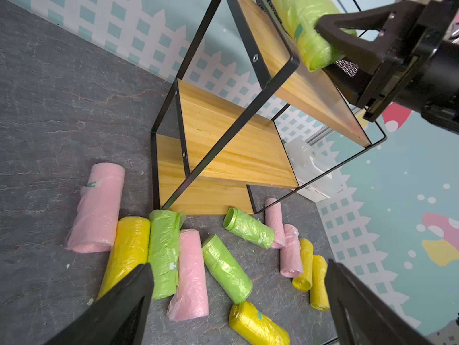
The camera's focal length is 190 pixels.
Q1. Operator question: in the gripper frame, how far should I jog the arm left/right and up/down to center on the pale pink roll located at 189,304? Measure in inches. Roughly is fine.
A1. left: 3 in, down: 10 in

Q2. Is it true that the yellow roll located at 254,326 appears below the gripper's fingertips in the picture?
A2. yes

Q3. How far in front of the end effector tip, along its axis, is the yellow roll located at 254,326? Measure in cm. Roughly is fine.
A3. about 14 cm

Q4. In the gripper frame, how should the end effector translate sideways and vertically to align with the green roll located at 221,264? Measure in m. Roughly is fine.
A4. left: 0.03 m, down: 0.25 m

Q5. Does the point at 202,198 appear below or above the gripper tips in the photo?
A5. above

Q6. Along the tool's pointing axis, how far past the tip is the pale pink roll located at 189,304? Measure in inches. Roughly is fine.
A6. about 5 in

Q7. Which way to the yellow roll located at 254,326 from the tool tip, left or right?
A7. right

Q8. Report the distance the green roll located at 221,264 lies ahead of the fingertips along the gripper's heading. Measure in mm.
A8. about 202 mm

